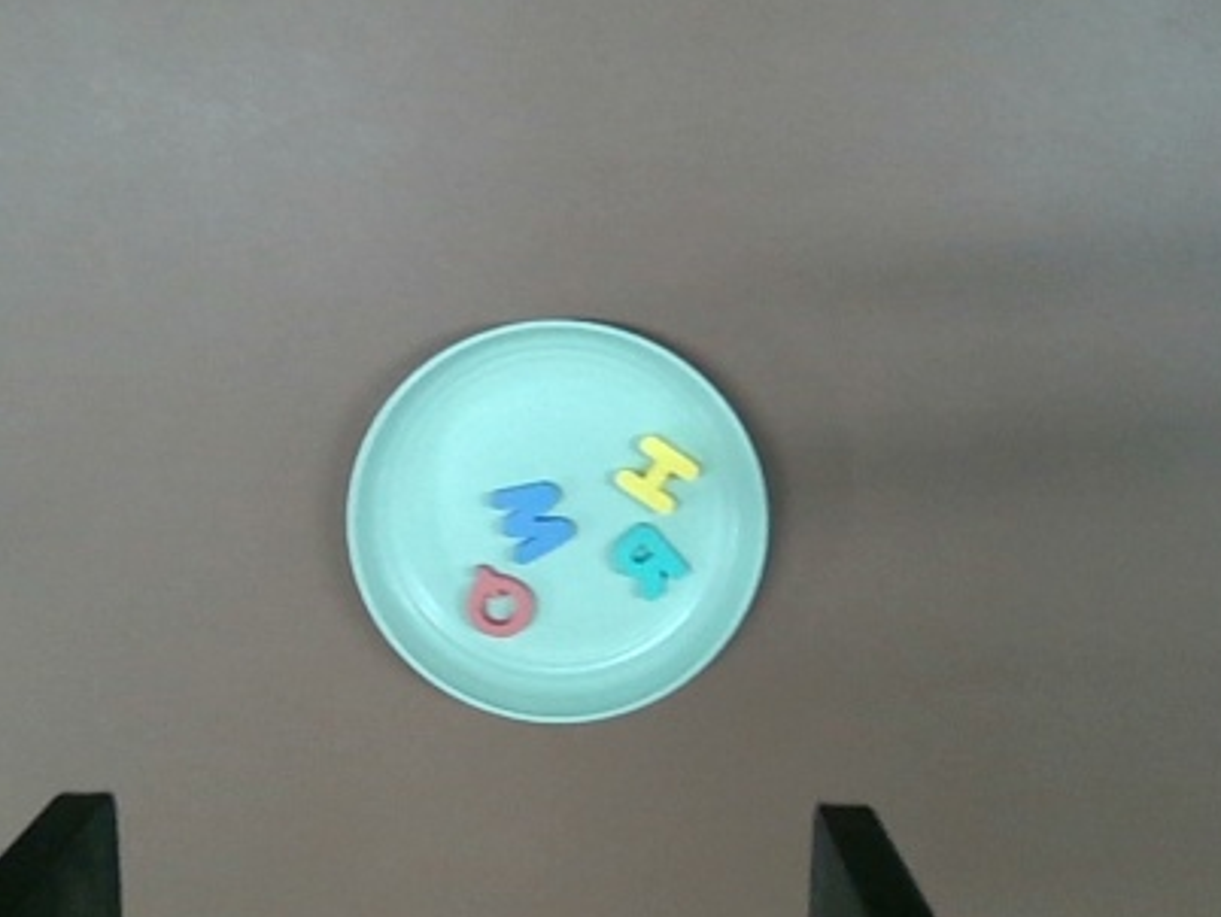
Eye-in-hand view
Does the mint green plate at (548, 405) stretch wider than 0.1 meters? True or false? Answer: True.
